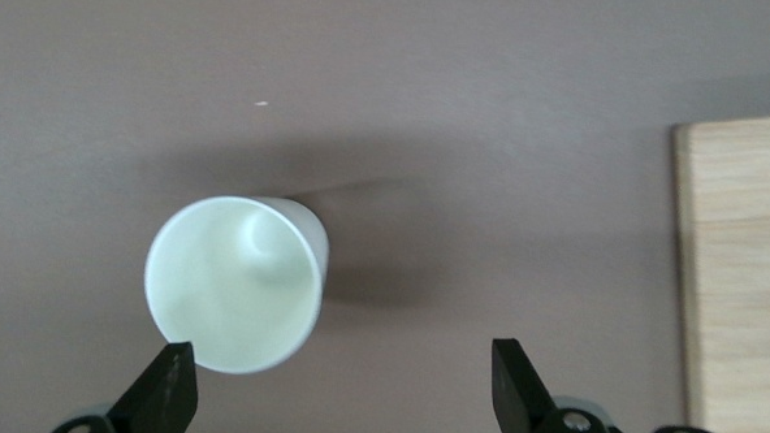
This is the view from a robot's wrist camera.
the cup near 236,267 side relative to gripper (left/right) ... left
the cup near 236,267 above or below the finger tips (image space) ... above
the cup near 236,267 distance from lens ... 28.5cm
